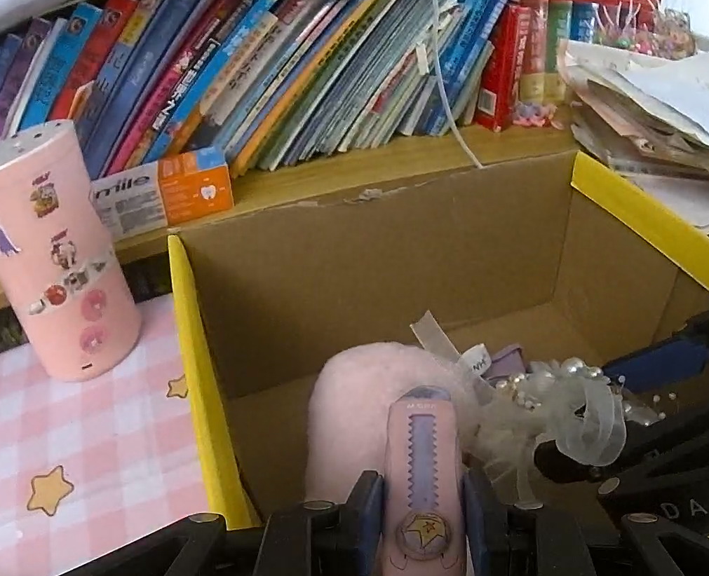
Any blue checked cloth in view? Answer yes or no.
No.
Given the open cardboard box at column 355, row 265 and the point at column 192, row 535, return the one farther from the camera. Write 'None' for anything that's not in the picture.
The open cardboard box at column 355, row 265.
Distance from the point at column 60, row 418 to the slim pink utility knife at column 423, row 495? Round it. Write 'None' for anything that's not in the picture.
~28 cm.
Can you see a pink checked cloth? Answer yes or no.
Yes.
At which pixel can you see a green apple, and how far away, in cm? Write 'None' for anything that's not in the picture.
None
